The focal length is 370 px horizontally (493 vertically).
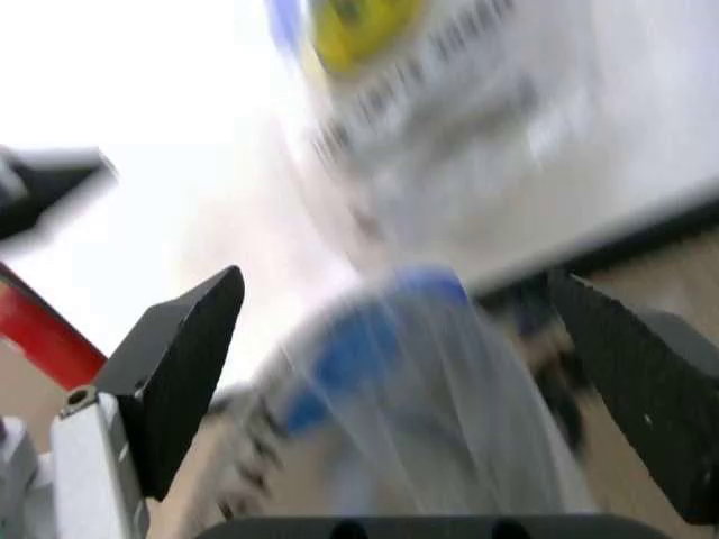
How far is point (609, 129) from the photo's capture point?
393 mm

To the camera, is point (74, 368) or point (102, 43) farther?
point (74, 368)

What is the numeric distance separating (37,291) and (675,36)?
100.8 centimetres

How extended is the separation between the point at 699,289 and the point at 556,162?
18.3 cm

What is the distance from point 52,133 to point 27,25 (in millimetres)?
110

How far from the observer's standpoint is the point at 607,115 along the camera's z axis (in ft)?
1.264

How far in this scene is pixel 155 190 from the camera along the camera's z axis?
53.1 centimetres

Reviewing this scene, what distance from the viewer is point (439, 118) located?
339mm

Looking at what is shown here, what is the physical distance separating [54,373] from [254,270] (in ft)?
1.684

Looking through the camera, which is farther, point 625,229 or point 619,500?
point 625,229

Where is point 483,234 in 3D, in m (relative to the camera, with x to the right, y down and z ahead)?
(0.169, -0.038, 0.486)

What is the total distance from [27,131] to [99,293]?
9.64 inches

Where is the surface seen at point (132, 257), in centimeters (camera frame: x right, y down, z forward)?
(-38.1, -1.9, 61.2)

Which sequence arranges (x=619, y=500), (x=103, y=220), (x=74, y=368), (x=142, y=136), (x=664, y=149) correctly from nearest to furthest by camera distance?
(x=619, y=500), (x=664, y=149), (x=142, y=136), (x=103, y=220), (x=74, y=368)

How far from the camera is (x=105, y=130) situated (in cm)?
49.1

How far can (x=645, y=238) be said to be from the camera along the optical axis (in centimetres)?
44.5

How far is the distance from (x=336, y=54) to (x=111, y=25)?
0.294 m

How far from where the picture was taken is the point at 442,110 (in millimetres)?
338

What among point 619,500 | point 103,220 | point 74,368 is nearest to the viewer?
point 619,500

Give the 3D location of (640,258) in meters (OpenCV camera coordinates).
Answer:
(0.355, -0.013, 0.451)

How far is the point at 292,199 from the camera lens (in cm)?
50.4

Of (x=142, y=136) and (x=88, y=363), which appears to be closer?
(x=142, y=136)

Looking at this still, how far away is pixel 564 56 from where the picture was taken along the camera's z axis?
33.3cm
